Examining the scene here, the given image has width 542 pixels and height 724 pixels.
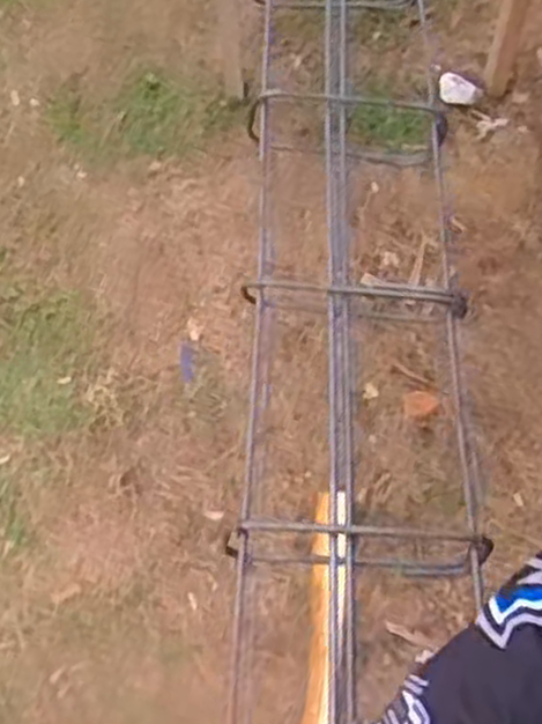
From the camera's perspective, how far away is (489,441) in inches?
61.85

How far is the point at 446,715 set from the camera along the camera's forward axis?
0.477m

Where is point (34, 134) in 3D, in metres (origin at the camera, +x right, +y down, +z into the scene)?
(-0.513, -0.491, 1.930)

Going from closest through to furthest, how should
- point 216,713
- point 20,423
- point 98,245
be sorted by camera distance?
point 216,713 → point 20,423 → point 98,245

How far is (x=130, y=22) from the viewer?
2.046 metres

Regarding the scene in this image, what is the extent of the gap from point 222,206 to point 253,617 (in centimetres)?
77.7

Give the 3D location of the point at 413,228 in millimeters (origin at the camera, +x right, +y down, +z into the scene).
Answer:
(272, -256, 1732)

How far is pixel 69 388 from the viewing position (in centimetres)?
165.7

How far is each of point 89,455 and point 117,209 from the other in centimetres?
51.8

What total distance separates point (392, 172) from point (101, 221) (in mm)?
593

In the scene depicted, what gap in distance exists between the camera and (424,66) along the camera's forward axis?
76.79 inches

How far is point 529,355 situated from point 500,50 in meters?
0.717

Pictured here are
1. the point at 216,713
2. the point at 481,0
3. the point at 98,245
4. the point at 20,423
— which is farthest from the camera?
the point at 481,0

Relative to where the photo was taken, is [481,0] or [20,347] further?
[481,0]

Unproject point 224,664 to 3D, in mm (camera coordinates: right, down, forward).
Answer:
(-71, 454, 1459)

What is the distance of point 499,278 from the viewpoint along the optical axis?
5.561 feet

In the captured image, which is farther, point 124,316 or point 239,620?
point 124,316

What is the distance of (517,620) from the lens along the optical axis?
47.4cm

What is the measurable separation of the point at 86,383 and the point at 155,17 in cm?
90.6

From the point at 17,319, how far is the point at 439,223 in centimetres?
82.1

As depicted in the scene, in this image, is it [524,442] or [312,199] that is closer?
[524,442]

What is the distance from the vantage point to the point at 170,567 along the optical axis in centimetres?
151.4

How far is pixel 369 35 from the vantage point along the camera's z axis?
1.963 m
